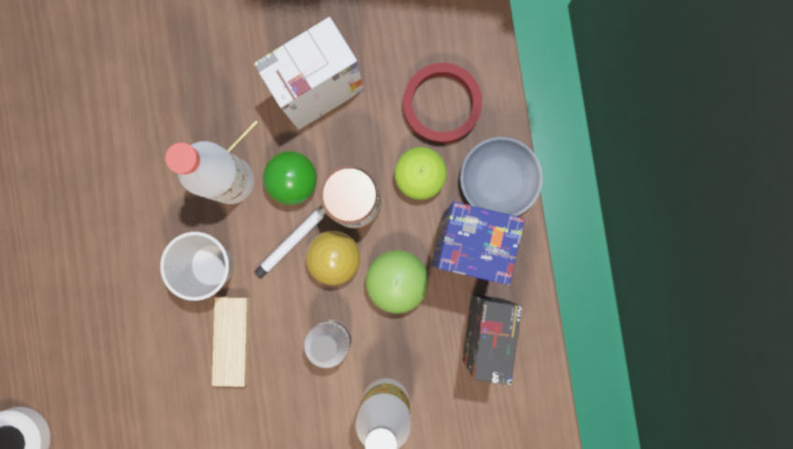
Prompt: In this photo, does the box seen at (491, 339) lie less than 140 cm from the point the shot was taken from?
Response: yes

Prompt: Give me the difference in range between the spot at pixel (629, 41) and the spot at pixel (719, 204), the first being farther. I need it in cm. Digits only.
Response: 28.4

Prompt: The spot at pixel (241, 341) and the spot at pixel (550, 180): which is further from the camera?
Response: spot at pixel (550, 180)

